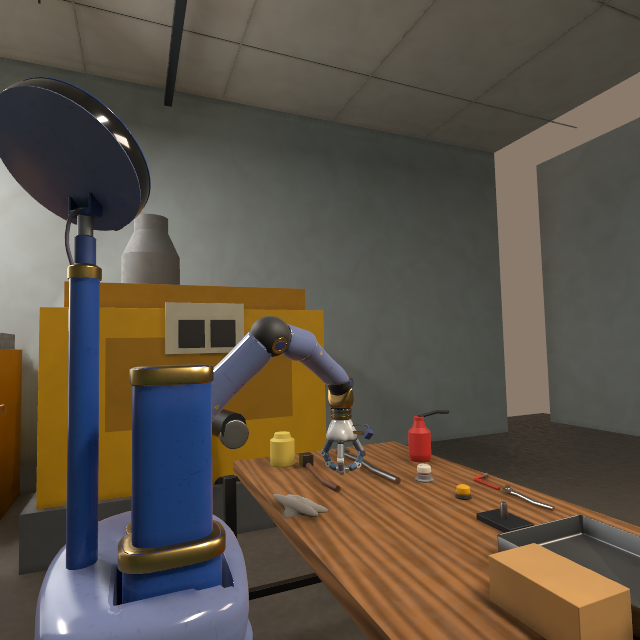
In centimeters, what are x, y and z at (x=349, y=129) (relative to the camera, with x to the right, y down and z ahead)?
(38.6, -249.0, 571.7)

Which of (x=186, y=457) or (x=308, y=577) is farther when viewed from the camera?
(x=308, y=577)

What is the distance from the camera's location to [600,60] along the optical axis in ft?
14.87

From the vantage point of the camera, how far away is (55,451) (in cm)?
274.3

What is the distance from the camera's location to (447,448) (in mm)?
5484

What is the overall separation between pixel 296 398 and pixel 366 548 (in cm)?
226.6

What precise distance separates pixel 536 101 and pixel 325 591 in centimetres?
565.7

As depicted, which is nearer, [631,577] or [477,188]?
[631,577]

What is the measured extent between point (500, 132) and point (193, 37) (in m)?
4.16

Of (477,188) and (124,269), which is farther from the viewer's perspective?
(477,188)

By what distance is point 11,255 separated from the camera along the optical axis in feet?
13.72

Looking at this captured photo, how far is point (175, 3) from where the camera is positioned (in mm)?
3342

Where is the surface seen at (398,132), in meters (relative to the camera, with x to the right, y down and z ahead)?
(1.070, -2.556, 5.961)

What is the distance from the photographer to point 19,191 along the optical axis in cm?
424.1

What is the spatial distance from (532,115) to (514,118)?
0.696 feet

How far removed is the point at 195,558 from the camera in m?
0.72

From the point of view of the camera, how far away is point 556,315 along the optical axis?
7.07 m

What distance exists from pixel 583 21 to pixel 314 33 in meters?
2.45

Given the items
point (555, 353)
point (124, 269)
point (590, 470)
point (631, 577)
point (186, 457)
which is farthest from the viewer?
point (555, 353)

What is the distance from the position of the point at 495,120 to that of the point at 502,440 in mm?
4221

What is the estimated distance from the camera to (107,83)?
15.140 feet

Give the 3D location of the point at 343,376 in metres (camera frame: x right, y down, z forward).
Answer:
(0.065, 0.155, 1.202)

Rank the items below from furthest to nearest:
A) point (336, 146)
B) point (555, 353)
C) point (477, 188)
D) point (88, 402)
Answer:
point (555, 353) > point (477, 188) > point (336, 146) > point (88, 402)
